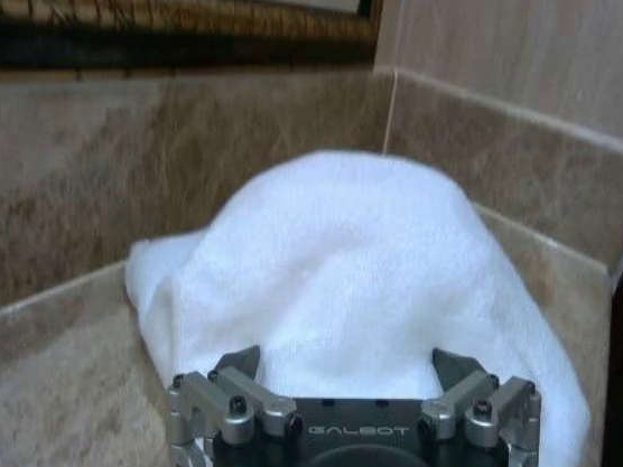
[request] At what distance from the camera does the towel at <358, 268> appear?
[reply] 19.5 centimetres
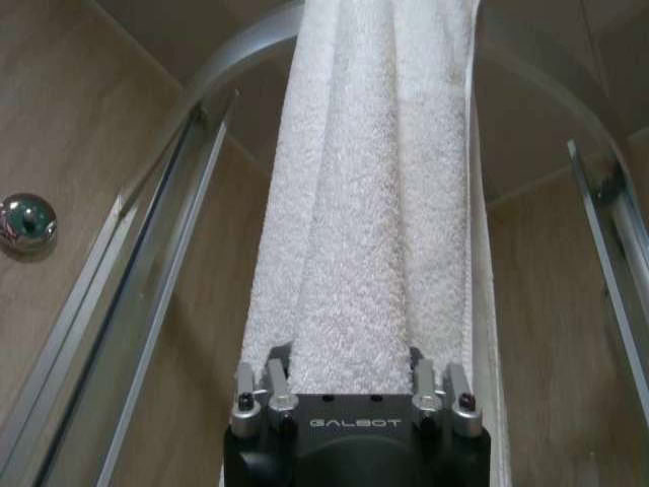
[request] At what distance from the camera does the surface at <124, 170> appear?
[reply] 81.2 centimetres
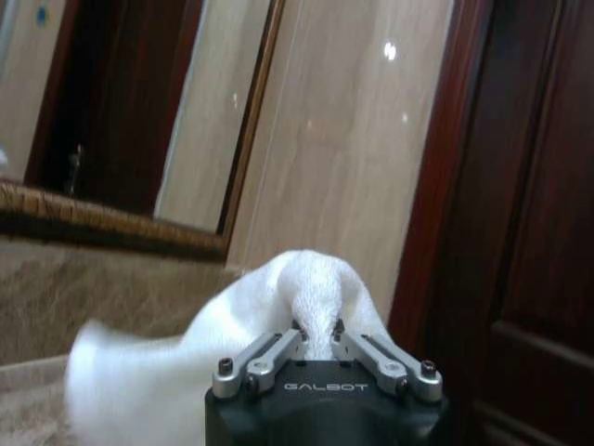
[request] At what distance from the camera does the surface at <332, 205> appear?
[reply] 71.1 centimetres
